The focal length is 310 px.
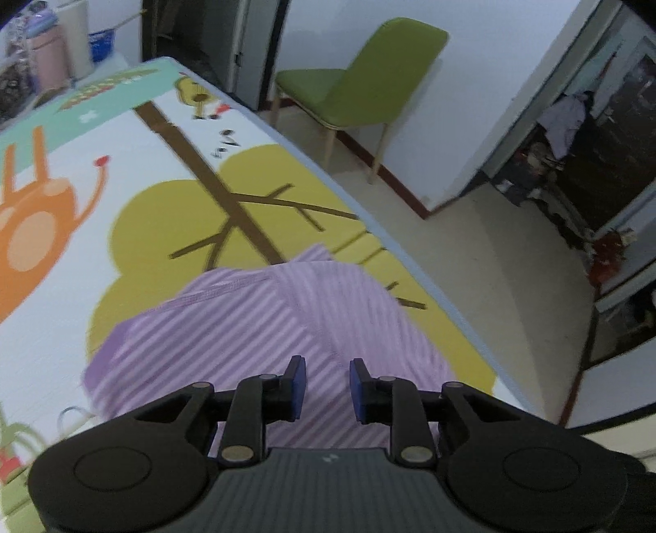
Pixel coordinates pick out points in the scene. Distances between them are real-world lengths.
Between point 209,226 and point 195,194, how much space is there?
4.6cm

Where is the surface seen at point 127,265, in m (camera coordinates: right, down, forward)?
(-0.172, -0.017, 0.218)

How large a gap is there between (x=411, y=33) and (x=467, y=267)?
3.571ft

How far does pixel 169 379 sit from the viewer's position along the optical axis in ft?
0.535

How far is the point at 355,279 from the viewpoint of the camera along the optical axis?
23.6 centimetres

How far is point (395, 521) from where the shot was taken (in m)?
0.039

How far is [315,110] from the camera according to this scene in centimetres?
101.9

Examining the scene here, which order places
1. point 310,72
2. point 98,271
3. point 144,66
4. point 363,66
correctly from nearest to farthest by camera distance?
point 98,271 < point 144,66 < point 363,66 < point 310,72

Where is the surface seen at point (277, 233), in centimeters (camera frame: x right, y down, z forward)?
(-4.7, -4.8, 27.4)

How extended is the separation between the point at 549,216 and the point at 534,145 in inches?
25.98

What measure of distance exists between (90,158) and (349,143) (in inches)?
59.55

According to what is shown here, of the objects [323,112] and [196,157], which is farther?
[323,112]

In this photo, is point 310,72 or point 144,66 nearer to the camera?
point 144,66

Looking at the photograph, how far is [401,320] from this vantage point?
0.761 ft

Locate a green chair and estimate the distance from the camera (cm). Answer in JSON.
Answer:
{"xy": [361, 81], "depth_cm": 86.0}

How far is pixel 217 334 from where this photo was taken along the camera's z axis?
0.182 m

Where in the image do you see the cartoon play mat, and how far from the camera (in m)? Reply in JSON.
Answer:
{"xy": [163, 212], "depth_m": 0.251}

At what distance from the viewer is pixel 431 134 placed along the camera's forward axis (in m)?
1.207

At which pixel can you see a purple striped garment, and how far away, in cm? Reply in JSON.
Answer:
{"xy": [263, 327], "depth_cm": 19.4}

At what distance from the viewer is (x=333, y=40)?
1198mm
